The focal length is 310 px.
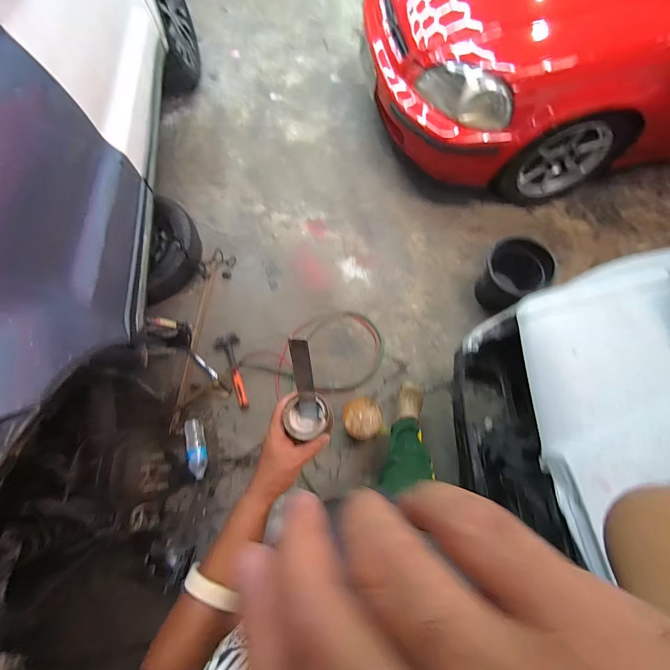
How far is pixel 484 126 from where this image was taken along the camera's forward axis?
5.044 feet

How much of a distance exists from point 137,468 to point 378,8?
2772 millimetres

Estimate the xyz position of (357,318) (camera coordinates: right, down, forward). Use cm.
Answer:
(12.0, -8.8, 164.0)

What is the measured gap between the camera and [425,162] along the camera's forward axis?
1891 millimetres

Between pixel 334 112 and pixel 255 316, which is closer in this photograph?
pixel 255 316

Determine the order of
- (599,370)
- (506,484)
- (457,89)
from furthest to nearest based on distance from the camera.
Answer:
(457,89) → (506,484) → (599,370)

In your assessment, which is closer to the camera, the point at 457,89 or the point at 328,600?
the point at 328,600

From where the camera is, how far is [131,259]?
111.6 centimetres

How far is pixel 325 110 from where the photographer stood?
84.95 inches

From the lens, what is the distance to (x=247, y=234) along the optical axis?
1.842 meters

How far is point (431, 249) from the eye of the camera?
5.889 feet

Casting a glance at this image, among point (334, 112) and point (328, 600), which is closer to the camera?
point (328, 600)

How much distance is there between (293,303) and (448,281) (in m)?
0.869

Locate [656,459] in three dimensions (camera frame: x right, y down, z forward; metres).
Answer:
(0.663, 0.257, 0.643)

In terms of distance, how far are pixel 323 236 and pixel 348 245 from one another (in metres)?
0.162

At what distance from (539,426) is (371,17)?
2.473m

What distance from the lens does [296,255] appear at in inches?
71.29

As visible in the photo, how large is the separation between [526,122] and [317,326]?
1.433 meters

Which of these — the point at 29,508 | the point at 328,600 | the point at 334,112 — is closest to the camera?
the point at 328,600

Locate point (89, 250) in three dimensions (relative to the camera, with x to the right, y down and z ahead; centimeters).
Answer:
(-75.5, -26.0, 95.9)

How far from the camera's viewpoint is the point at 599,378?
0.721 m

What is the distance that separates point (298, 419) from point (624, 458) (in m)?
0.708

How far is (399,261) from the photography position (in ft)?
5.772
